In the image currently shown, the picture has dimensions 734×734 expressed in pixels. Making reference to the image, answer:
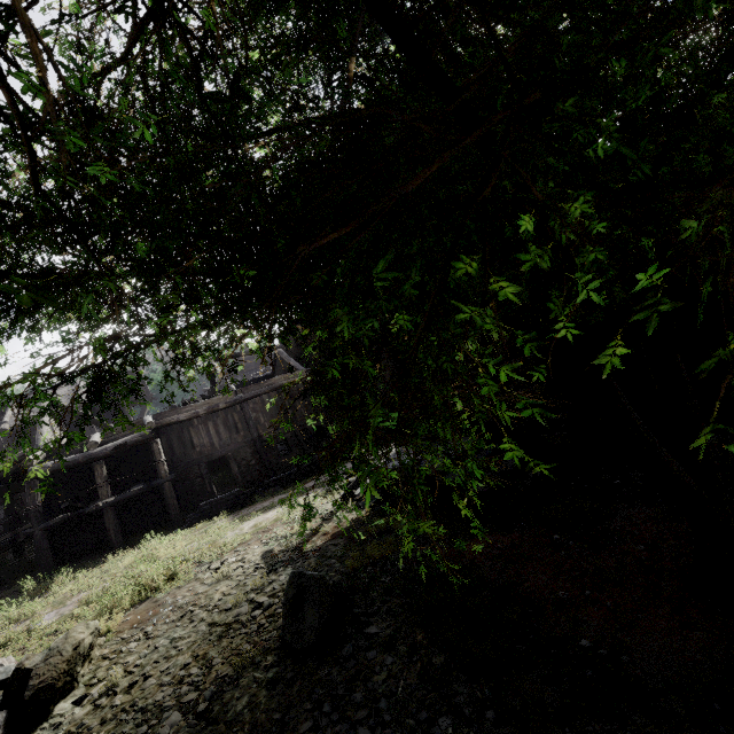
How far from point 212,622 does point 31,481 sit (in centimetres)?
1316

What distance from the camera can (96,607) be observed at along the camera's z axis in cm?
952

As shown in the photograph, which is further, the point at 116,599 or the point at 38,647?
the point at 116,599

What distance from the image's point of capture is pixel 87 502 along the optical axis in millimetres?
17266

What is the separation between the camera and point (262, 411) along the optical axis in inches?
867

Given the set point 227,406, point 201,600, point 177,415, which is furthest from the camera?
point 227,406

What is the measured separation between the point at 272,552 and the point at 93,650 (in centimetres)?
391

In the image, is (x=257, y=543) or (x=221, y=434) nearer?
(x=257, y=543)

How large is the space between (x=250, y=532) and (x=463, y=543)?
11446 millimetres

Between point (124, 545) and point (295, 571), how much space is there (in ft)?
47.1

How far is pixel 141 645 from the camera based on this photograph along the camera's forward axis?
707 centimetres

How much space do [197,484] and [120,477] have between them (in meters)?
3.53

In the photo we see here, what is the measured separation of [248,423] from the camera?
2139 centimetres

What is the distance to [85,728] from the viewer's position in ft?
17.3

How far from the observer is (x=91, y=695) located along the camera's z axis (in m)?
5.95

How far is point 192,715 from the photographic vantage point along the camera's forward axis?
496cm

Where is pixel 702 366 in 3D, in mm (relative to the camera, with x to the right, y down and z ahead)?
(802, -1, 877)

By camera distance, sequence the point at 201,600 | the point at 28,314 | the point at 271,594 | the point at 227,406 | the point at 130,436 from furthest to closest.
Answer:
1. the point at 227,406
2. the point at 130,436
3. the point at 201,600
4. the point at 271,594
5. the point at 28,314

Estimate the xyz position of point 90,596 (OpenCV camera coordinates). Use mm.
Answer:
(-7588, 6300, 10055)

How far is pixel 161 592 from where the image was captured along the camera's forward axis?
943cm

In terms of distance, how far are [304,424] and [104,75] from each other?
22578mm

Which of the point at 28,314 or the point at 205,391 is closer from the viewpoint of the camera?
the point at 28,314

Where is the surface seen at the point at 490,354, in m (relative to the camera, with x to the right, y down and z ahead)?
(3.40, -0.33, 10.12)
